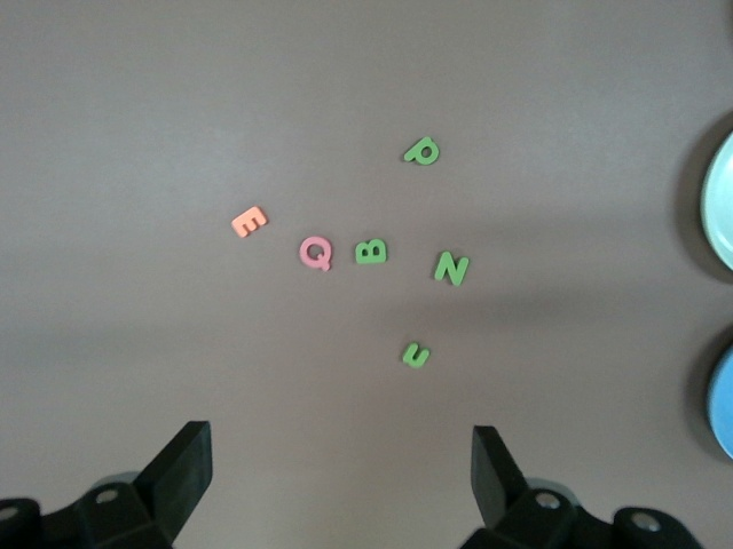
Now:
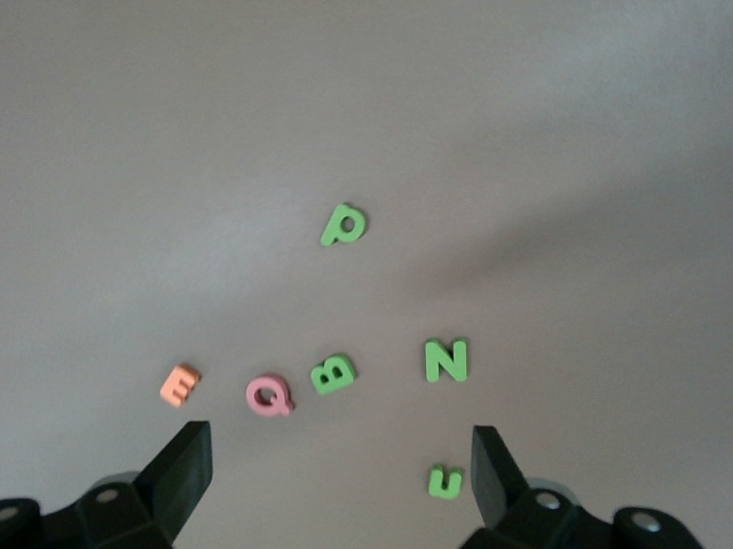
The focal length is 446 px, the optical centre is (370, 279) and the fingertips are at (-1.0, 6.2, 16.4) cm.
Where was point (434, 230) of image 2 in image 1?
[479, 178]
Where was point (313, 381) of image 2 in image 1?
[356, 252]
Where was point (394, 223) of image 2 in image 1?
[456, 164]
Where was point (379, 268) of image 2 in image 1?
[433, 189]
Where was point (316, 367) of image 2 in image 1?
[362, 243]
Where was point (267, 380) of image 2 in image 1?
[321, 240]
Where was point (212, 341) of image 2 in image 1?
[289, 198]
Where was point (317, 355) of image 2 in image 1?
[365, 234]
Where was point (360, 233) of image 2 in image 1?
[431, 161]
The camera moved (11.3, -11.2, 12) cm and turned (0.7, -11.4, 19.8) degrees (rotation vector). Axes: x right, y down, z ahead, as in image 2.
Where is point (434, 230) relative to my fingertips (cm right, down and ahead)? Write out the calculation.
Match in image 1: (479, 178)
Lens distortion: small
Corrected for the turn = (479, 178) rotated by (-0.7, 11.4, -19.8) degrees = (533, 129)
Parallax in y = 129 - 230 = -101 px
Pixels from centre = 129 - 279 = -150 px
Depth = (focal length * move down - pixels from centre * move ahead) / parallax = (446 * (-11.2) - (-150) * 12) / (-101) = (-4995.2 - (-1800)) / (-101) = -3195.2 / (-101) = 31.6 cm
Right of the camera = (x - centre x) * depth / focal length = (434 - 370) * 31.6 / 446 = 4.5 cm
Down from the camera = (y - centre y) * depth / focal length = (230 - 279) * 31.6 / 446 = -3.5 cm
Offset = (right, down, depth) - fingertips = (4.5, -3.5, 31.6) - (-1.0, 6.2, 16.4) = (5.5, -9.7, 15.2) cm
Between the fingers? no
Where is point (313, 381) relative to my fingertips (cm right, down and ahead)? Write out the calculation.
Match in image 1: (356, 252)
Lens distortion: small
Corrected for the turn = (356, 252) rotated by (-0.7, 11.4, -19.8) degrees = (436, 248)
Parallax in y = 248 - 381 = -133 px
Pixels from centre = 248 - 279 = -31 px
Depth = (focal length * move down - pixels from centre * move ahead) / parallax = (446 * (-11.2) - (-31) * 12) / (-133) = (-4995.2 - (-372)) / (-133) = -4623.2 / (-133) = 34.8 cm
Right of the camera = (x - centre x) * depth / focal length = (313 - 370) * 34.8 / 446 = -4.4 cm
Down from the camera = (y - centre y) * depth / focal length = (381 - 279) * 34.8 / 446 = 8.0 cm
Offset = (right, down, depth) - fingertips = (-4.4, 8.0, 34.8) - (-1.0, 6.2, 16.4) = (-3.4, 1.8, 18.4) cm
Between the fingers? no
